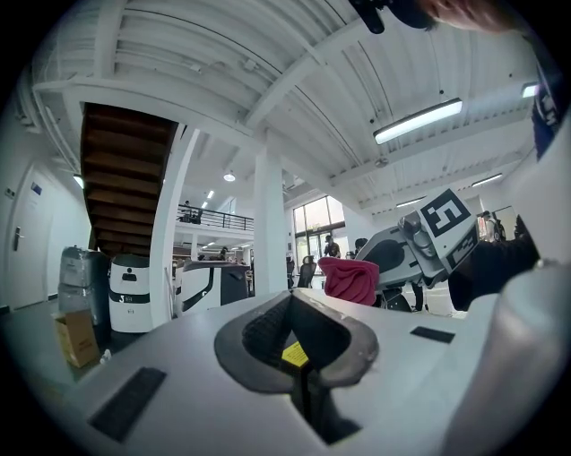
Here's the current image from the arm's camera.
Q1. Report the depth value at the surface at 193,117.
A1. 0.94 metres

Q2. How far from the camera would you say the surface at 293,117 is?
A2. 1.33 metres

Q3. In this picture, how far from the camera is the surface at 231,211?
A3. 7.29 metres

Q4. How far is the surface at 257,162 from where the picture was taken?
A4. 1.53 metres

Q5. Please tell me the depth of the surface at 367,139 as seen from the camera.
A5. 1.57 metres

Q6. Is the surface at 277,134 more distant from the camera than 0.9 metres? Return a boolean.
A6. True

